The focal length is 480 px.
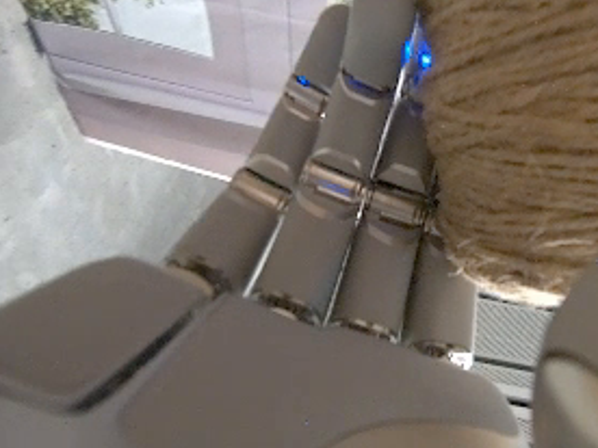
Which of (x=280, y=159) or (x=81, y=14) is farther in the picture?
(x=81, y=14)

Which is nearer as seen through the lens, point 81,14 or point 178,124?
point 81,14

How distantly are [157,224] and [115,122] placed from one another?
0.50m

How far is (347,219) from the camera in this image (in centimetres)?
10.5

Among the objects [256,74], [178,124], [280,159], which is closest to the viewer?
[280,159]

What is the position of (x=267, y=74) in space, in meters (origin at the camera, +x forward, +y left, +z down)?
(0.662, 0.034, -0.182)

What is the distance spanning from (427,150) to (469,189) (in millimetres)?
16

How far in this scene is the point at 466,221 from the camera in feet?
0.31

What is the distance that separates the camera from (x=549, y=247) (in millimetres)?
85

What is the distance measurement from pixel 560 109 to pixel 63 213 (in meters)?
1.03

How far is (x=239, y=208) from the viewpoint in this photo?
10.7 cm

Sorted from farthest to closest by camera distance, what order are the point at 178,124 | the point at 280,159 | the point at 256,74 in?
the point at 178,124 > the point at 256,74 > the point at 280,159

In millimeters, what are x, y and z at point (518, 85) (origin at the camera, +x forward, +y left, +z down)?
(80, -40, -23)

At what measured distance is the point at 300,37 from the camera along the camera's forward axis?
605 millimetres

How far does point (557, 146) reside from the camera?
7.8cm

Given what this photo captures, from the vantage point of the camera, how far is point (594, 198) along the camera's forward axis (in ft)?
0.25

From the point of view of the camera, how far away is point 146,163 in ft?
4.00

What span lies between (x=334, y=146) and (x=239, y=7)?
556 millimetres

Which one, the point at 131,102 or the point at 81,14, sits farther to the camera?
the point at 131,102

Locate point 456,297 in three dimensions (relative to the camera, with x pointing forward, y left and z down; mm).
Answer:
(103, -35, 15)

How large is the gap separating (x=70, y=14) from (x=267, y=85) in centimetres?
25.6

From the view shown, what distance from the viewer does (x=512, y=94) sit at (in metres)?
0.08

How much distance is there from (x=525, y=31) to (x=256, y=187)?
0.06m
